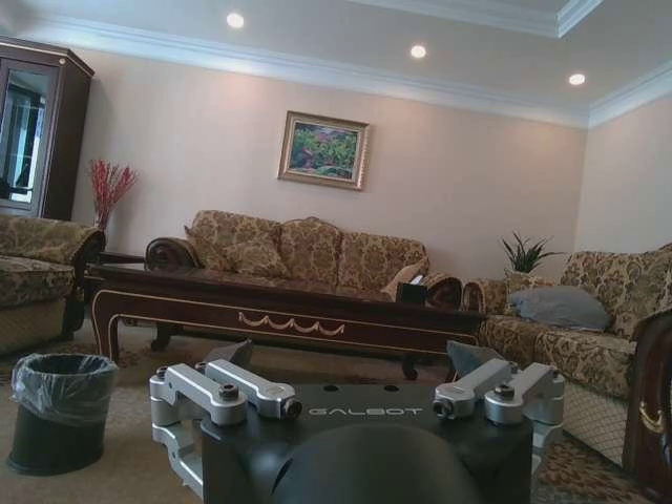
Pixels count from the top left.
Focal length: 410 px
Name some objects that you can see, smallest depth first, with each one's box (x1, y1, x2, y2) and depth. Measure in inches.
black trash can: [7, 354, 118, 476]; 41.8 in
patterned brown rug: [0, 324, 649, 504]; 45.2 in
patterned brown sofa: [463, 249, 672, 466]; 61.3 in
gold patterned cushion: [534, 330, 636, 399]; 61.8 in
gold patterned cushion: [0, 256, 75, 307]; 70.6 in
patterned brown sofa: [0, 215, 105, 354]; 80.4 in
gold patterned cushion: [561, 251, 672, 339]; 89.0 in
gold patterned cushion: [0, 215, 104, 265]; 89.1 in
grey pillow: [508, 286, 610, 331]; 90.1 in
gold patterned cushion: [504, 270, 555, 316]; 104.9 in
gold patterned cushion: [381, 261, 425, 300]; 125.8 in
gold patterned cushion: [224, 235, 289, 278]; 130.4 in
dark wooden cabinet: [0, 37, 93, 219]; 131.9 in
gold patterned cushion: [191, 210, 280, 248]; 138.2 in
patterned brown sofa: [146, 210, 462, 308]; 140.3 in
gold patterned cushion: [338, 232, 429, 292]; 140.4 in
gold patterned cushion: [279, 217, 342, 286]; 140.5 in
red decorative branches: [89, 160, 139, 230]; 142.7 in
green potted plant: [501, 232, 561, 273]; 147.1 in
framed painting: [278, 111, 371, 190]; 153.1 in

